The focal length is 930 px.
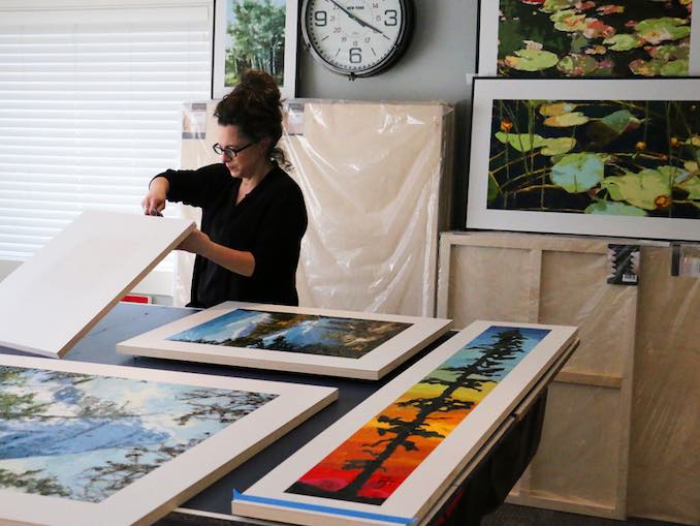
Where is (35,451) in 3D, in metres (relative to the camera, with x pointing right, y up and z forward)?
(-0.41, -0.24, 1.20)

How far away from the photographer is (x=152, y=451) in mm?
1208

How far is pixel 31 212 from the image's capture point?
179 inches

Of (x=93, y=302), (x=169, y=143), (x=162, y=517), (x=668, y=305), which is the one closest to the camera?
(x=162, y=517)

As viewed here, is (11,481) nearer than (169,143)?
Yes

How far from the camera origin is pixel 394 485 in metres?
1.09

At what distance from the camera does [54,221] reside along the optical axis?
453 cm

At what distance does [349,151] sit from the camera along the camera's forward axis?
3482mm

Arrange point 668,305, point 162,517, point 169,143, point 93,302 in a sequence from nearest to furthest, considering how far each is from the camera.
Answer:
point 162,517 → point 93,302 → point 668,305 → point 169,143

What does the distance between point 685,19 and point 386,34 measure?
1076 mm

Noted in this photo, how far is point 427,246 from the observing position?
343 centimetres

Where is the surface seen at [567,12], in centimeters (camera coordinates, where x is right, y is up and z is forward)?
(79, 90, 336)

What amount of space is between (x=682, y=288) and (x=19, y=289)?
221 centimetres

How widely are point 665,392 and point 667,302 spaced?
0.33 metres

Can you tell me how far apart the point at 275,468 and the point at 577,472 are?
2.44 metres

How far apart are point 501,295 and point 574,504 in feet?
2.64

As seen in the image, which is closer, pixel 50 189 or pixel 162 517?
pixel 162 517

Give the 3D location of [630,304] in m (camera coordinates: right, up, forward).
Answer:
(0.98, -0.14, 3.25)

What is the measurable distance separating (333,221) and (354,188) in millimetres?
148

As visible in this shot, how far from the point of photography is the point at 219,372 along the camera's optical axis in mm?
1723

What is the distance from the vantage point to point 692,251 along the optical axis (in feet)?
10.4

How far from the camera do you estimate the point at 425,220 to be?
3422 millimetres
